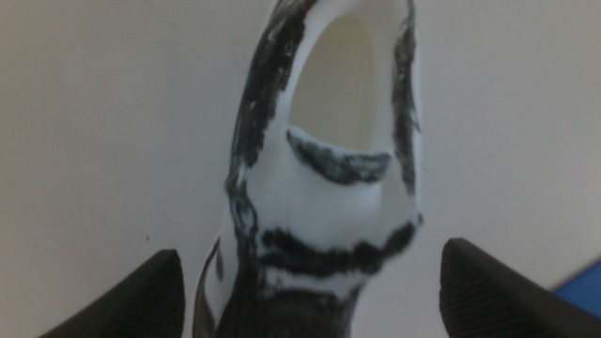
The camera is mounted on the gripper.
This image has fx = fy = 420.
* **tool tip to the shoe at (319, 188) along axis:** 1.1cm
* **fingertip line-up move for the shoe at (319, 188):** right: 0.2cm, up: 2.3cm
